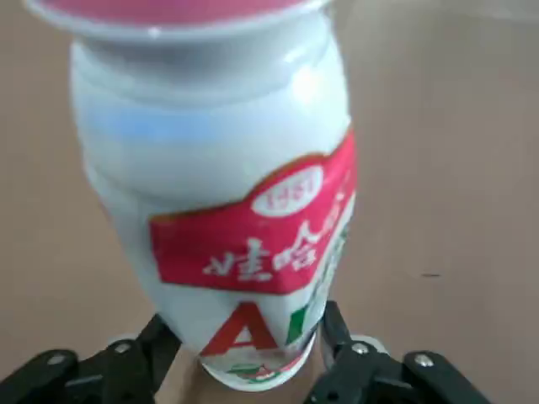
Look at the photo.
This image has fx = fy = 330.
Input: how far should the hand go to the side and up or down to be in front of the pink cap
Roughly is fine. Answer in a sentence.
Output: You'd go 1 centimetre to the left and 9 centimetres up.
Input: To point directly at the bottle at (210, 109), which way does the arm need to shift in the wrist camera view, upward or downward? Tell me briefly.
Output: Up, toward the bottle at (210, 109).
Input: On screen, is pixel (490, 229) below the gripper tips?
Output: No.
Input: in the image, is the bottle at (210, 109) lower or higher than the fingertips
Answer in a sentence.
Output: The bottle at (210, 109) is higher in the image.
